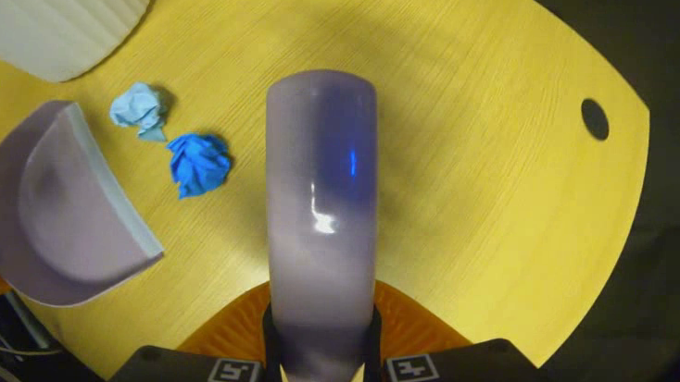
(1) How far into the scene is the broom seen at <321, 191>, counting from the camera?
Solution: 9.0 centimetres
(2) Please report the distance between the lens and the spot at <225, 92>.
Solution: 20.6 centimetres
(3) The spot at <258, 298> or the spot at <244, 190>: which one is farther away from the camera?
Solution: The spot at <244, 190>
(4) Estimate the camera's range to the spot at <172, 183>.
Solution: 19.7 centimetres
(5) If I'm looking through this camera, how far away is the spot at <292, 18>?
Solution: 21.7 centimetres
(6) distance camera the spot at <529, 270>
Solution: 20.7 centimetres
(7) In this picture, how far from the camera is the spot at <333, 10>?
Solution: 21.9 centimetres
